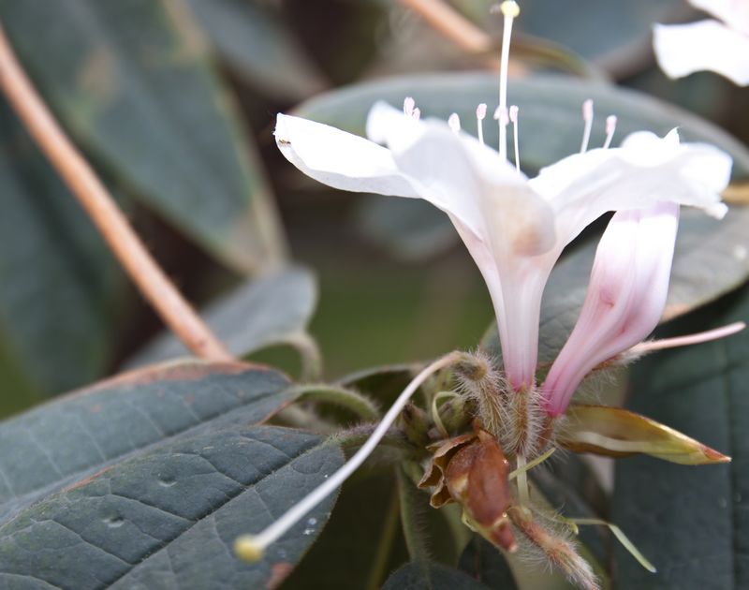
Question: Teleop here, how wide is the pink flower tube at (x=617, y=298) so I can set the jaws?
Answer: 9 millimeters

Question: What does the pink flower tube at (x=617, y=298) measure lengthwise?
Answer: 27 millimeters

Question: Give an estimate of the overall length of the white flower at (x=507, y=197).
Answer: 47 millimeters

